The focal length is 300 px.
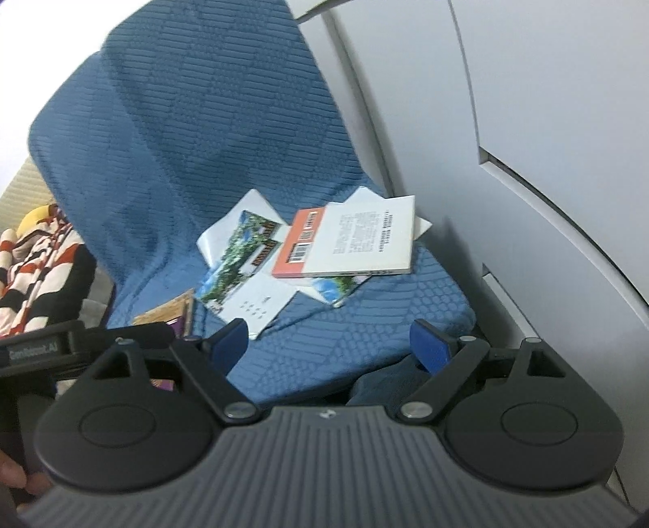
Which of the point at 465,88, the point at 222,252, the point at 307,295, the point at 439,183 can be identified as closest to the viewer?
the point at 465,88

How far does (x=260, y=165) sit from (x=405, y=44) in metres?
0.330

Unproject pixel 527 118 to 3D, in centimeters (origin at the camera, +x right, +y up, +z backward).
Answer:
(17.4, 11.6, -20.7)

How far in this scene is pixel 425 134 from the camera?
16.76 inches

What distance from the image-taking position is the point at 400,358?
1.008 feet

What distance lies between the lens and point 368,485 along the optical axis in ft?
0.121

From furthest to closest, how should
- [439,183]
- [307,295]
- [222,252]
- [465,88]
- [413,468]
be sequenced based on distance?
1. [222,252]
2. [439,183]
3. [307,295]
4. [465,88]
5. [413,468]

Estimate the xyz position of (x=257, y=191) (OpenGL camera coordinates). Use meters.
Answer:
(-0.141, 0.113, -0.560)

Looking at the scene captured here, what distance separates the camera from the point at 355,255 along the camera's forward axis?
0.408m

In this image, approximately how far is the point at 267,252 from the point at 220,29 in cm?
39.9

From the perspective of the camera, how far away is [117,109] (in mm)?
424

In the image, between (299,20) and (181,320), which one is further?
(299,20)

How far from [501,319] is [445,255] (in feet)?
0.612

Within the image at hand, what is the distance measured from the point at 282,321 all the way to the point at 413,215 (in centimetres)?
23.4

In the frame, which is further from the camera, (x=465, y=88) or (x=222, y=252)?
(x=222, y=252)

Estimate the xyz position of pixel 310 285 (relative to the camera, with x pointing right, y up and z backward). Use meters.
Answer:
(-0.028, -0.048, -0.415)

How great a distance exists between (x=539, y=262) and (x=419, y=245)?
0.166 m

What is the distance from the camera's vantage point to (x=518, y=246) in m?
0.319

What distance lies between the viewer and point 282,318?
39.2 centimetres

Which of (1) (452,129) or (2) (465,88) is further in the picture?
(1) (452,129)

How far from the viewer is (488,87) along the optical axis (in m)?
0.234

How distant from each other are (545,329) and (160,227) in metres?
0.734

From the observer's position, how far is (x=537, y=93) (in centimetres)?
17.8
